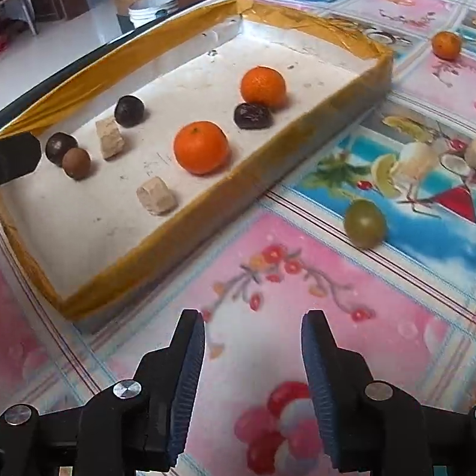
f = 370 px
Assuming grippers parked at each side edge of the image and the closer one picks things up, will the right gripper pick up the green fruit at pixel x=366, y=226? Yes
Supposing the image were spun a quarter turn twice, would the red fruit at pixel x=289, y=391 lie to the right or left of the green fruit at pixel x=366, y=226? Right
Suppose someone at the camera is told the small orange at pixel x=202, y=149 is leftward of the red fruit at pixel x=289, y=391. Were they told the truth? Yes
If the photo were read like a map with north at the top, which of the small orange at pixel x=202, y=149 or the green fruit at pixel x=366, y=226 would be further south? The green fruit
